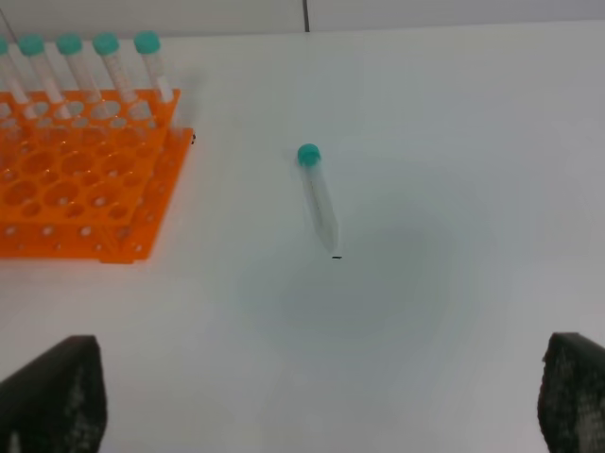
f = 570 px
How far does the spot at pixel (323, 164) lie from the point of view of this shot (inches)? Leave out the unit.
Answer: 21.2
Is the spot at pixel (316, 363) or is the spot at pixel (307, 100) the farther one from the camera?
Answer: spot at pixel (307, 100)
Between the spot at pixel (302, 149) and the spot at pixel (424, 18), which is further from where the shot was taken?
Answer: spot at pixel (424, 18)
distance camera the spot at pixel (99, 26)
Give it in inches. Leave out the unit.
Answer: 28.8
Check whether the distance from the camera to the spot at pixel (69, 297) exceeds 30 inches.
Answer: no
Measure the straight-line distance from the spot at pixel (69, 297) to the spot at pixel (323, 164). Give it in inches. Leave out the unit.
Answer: 9.9
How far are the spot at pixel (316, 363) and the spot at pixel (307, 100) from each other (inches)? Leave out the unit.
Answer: 12.1
